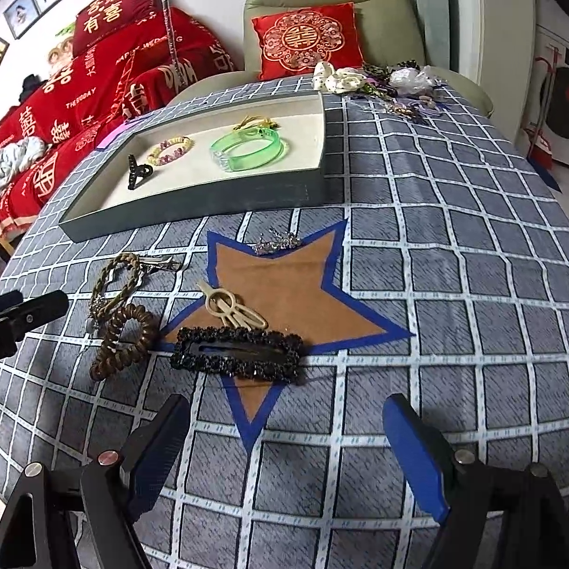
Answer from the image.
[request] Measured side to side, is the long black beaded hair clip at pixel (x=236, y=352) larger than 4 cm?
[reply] no
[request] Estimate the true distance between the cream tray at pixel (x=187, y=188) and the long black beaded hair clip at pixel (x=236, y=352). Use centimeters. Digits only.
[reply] 13.9
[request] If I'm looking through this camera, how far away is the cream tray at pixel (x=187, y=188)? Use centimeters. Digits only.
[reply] 20.2
